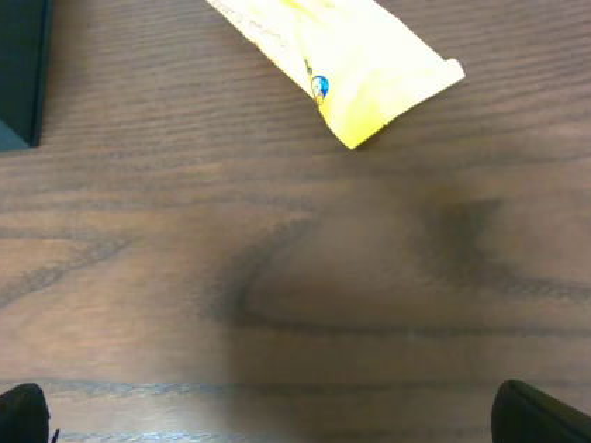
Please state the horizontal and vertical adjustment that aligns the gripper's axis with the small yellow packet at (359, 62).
3.9 centimeters right and 6.4 centimeters up.
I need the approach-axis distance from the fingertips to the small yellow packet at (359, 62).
About 13.0 centimeters.
